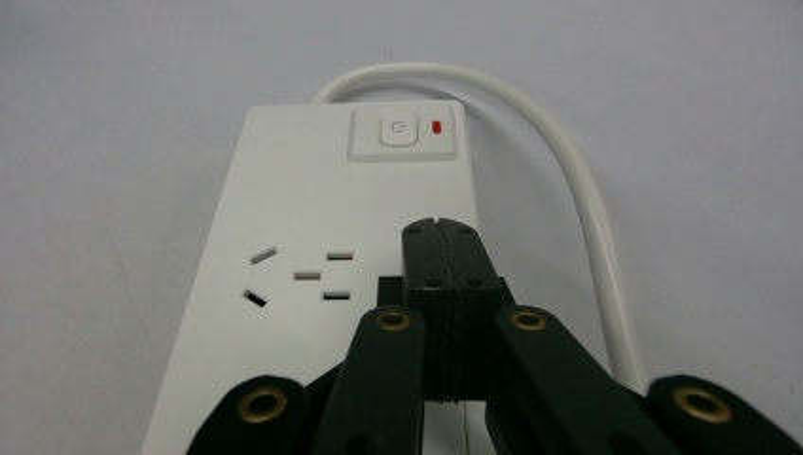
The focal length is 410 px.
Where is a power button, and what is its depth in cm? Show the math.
Pixel: (400, 122)
Endpoints: (381, 128), (417, 128)
Size in the image = 417 − 381 = 36 px
Real size ≈ 1.3 cm
Distance from the camera = focal length × real size / size in the image = 410 × 1.3 / 36 = 14.8 cm
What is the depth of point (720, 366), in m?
0.123
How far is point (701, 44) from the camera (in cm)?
21.1
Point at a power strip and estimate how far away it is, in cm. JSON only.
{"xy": [347, 171], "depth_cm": 14.0}
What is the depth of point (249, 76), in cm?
21.2
